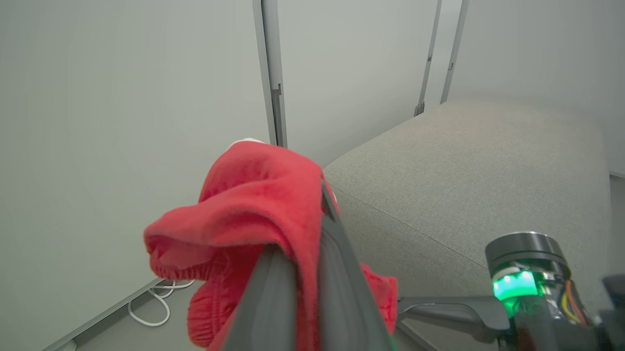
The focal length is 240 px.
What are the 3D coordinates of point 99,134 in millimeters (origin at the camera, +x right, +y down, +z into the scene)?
(-428, -68, 463)

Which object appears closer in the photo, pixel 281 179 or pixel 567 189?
pixel 281 179

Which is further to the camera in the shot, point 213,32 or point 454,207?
point 213,32

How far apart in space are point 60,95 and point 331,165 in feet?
1.863

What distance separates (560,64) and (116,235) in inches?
65.69

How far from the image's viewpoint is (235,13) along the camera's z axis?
22.79 inches

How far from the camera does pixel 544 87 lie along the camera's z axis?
3.356 feet

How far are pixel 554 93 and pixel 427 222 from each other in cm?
111.6

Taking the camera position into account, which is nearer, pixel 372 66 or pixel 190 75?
pixel 190 75

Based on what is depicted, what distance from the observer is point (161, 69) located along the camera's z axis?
50.6 cm

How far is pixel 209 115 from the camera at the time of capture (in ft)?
2.022

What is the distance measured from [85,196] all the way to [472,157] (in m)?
0.864

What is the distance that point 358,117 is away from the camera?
1112mm

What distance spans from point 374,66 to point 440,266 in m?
0.902

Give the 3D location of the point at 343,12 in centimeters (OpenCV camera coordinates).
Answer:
(10.5, -53.7, 81.5)

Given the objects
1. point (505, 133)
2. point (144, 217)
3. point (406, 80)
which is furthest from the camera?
point (406, 80)

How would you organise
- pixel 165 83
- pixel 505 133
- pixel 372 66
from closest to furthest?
pixel 165 83 < pixel 505 133 < pixel 372 66

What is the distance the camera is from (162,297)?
68.2cm

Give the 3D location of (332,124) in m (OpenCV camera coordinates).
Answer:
(0.081, -0.184, 0.999)

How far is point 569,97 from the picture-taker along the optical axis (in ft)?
3.160

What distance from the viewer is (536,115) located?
80.9 centimetres

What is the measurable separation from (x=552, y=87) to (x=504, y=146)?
0.749 metres

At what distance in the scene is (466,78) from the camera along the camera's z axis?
4.240 feet
